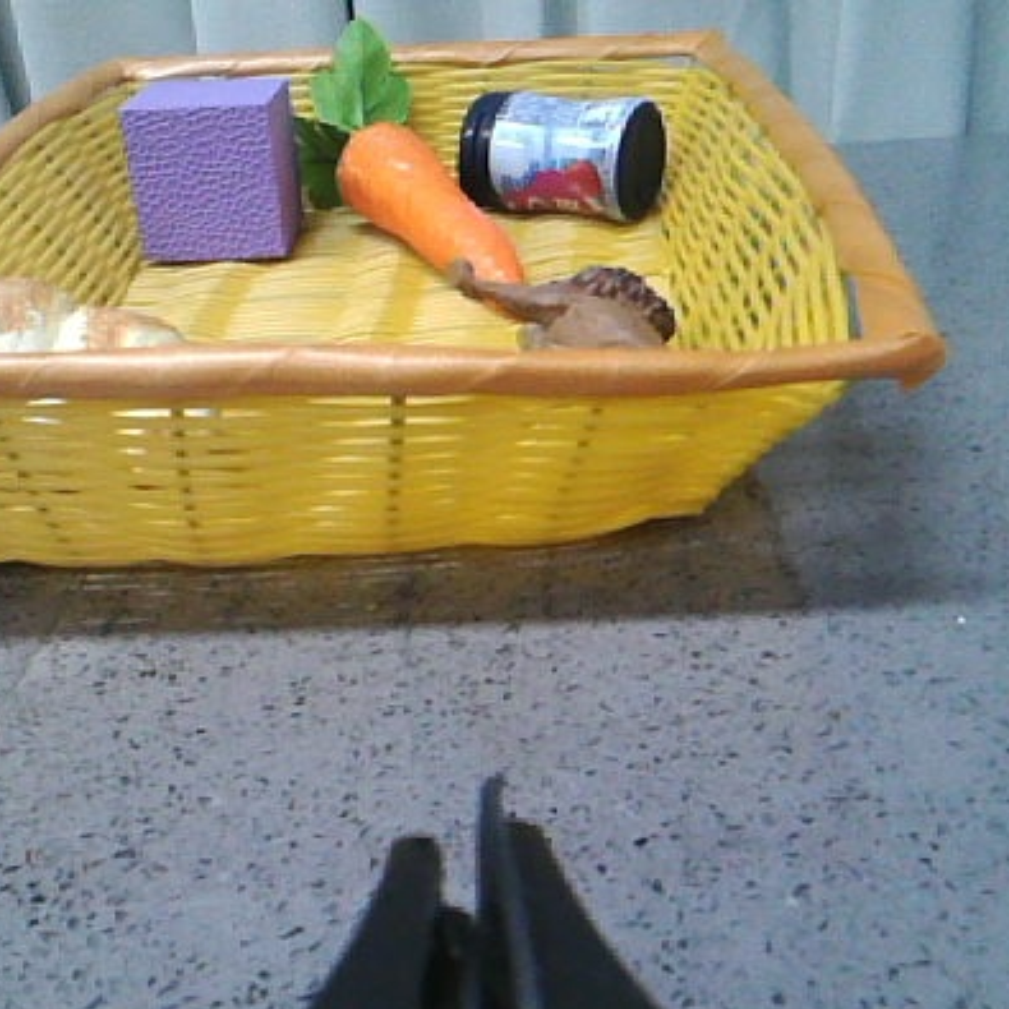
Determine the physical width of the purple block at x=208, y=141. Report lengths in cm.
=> 6.5 cm
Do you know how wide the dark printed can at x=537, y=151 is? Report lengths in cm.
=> 4.4 cm
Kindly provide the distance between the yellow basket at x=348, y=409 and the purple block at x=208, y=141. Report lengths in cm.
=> 28.1 cm
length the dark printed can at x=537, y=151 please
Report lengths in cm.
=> 8.7 cm
